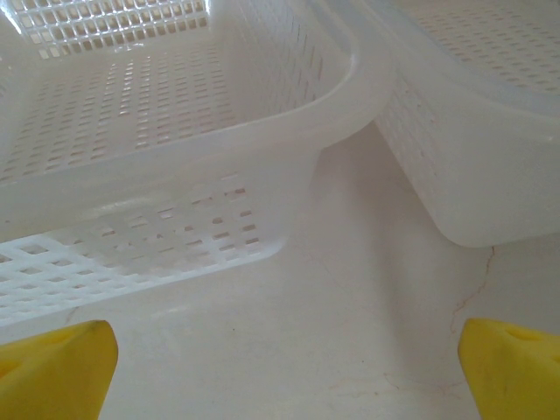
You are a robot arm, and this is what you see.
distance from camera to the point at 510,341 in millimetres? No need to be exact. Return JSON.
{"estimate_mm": 76}
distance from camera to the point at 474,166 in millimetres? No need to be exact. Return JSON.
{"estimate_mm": 115}
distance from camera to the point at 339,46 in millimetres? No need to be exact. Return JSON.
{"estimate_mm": 108}
